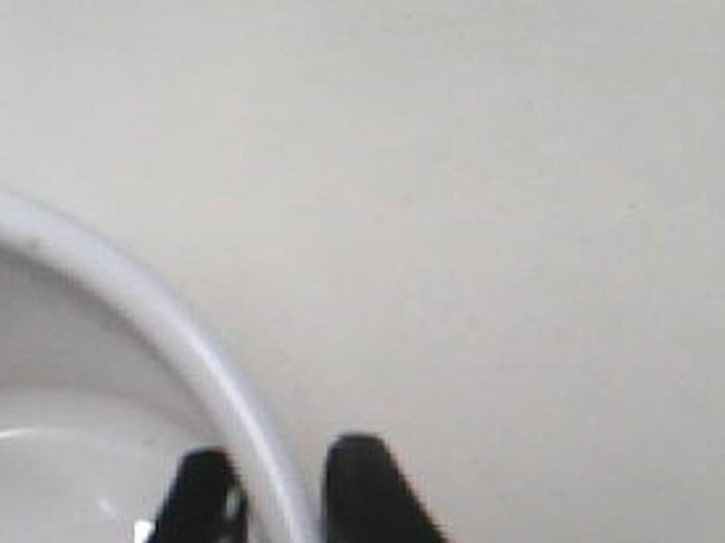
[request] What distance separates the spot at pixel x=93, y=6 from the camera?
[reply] 21.7 centimetres.
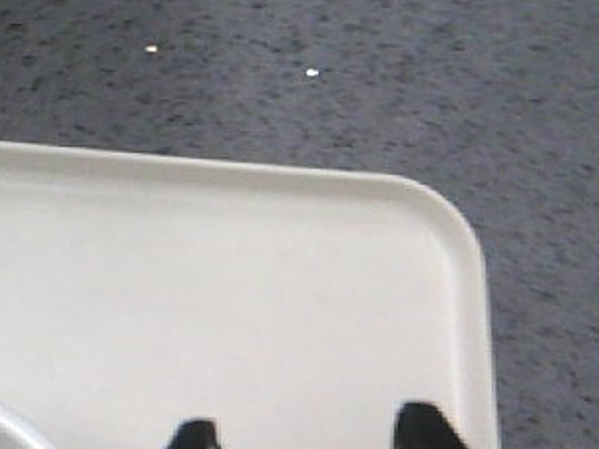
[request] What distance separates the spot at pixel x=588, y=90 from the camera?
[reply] 40.0 centimetres.
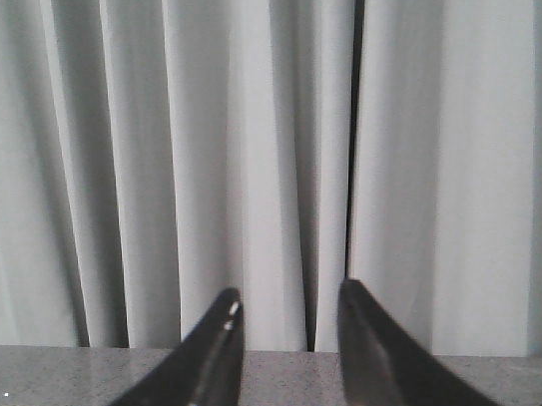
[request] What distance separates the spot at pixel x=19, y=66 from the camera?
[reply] 72.8 centimetres.
